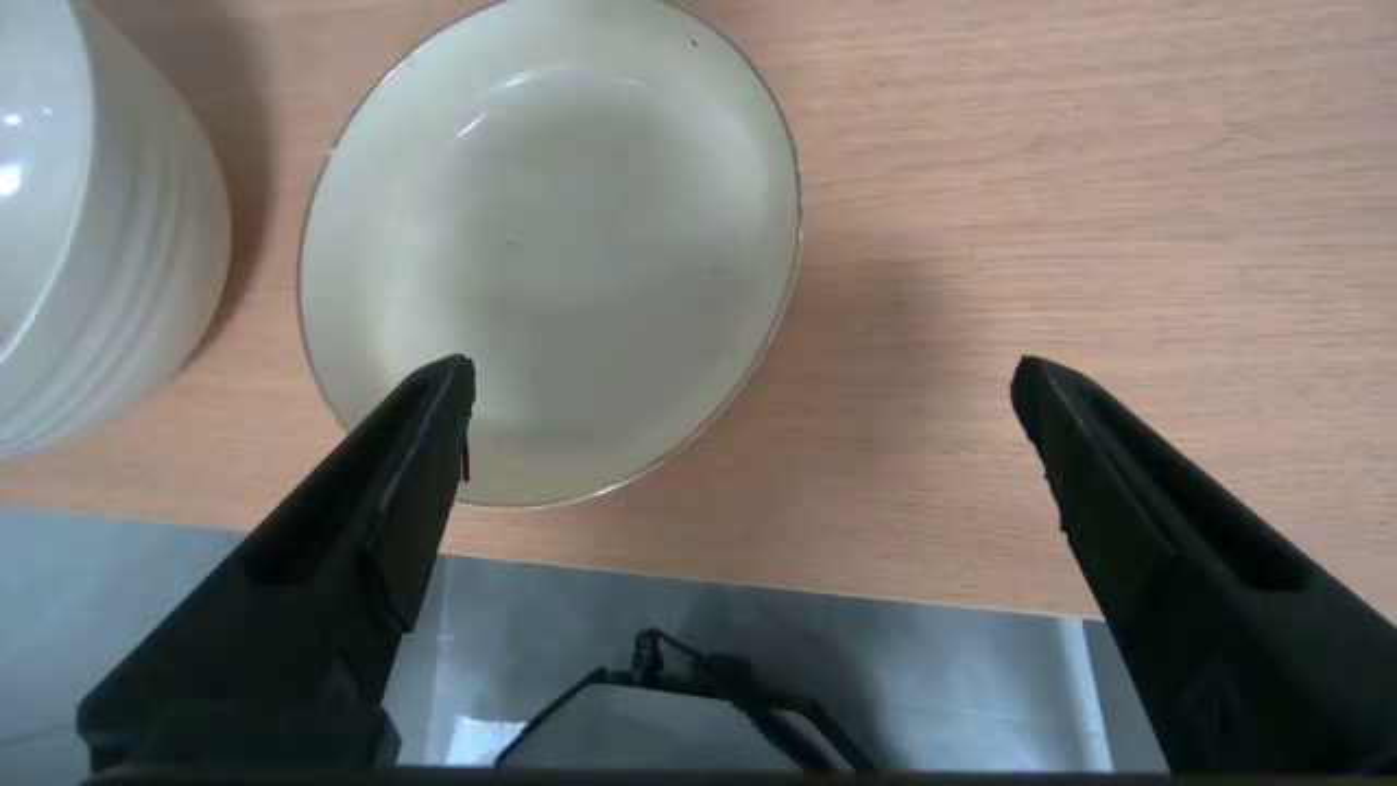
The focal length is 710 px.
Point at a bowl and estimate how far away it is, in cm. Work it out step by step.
Position in the image: (555, 217)
Endpoints: (302, 253), (795, 253)
Span in the image = 795 - 302 = 493 px
Actual span ≈ 13.8 cm
Depth = focal length * actual span / span in the image = 710 * 13.8 / 493 = 19.9 cm
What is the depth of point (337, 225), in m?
0.20
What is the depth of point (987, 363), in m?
0.17
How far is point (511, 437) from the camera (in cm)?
18.9
